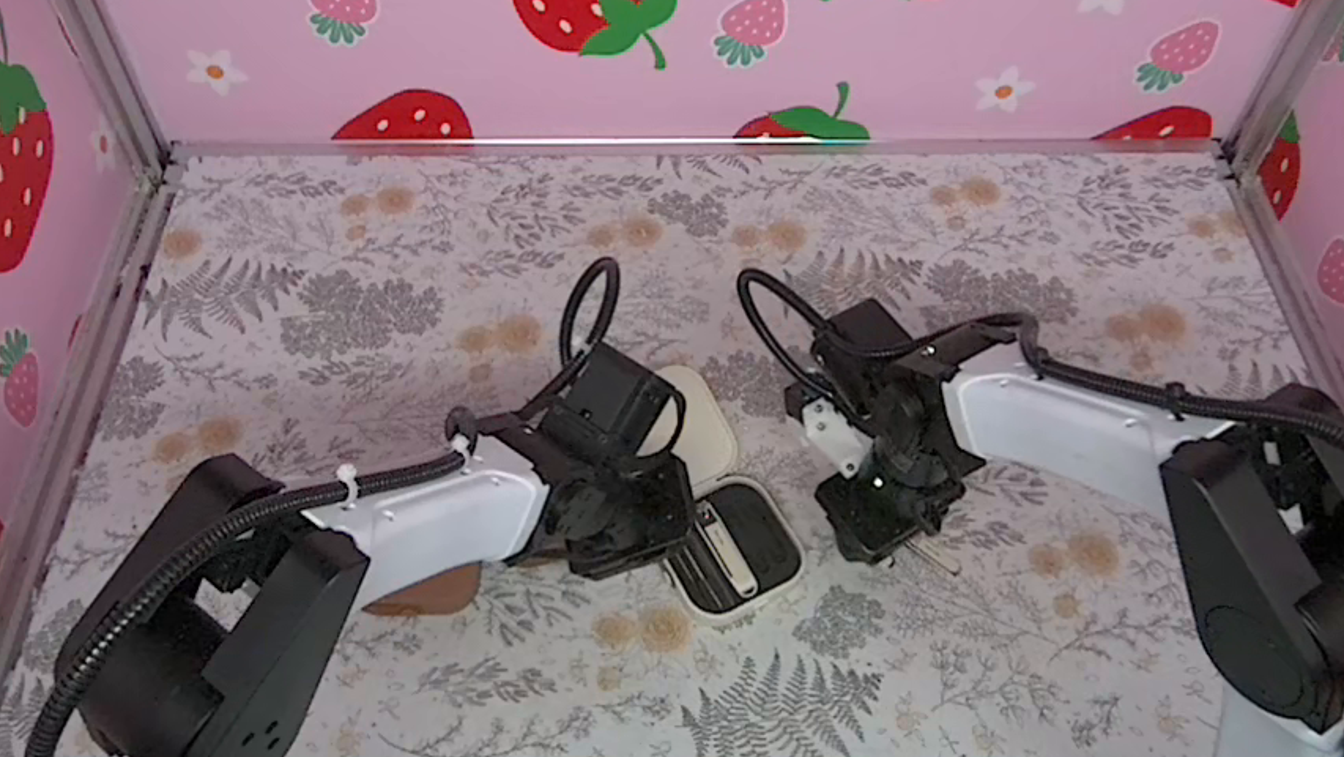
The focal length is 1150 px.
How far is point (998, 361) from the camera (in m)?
0.693
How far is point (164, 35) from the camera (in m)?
1.145
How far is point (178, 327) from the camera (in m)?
1.089
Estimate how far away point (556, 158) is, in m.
1.231
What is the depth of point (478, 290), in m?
1.116
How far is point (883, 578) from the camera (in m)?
0.927
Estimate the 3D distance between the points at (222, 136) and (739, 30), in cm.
57.3
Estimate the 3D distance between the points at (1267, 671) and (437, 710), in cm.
57.9
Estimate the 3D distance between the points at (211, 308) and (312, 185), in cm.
17.5
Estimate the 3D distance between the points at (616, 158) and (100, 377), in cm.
55.0
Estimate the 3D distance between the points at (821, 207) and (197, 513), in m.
0.798
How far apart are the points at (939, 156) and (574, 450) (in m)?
0.652
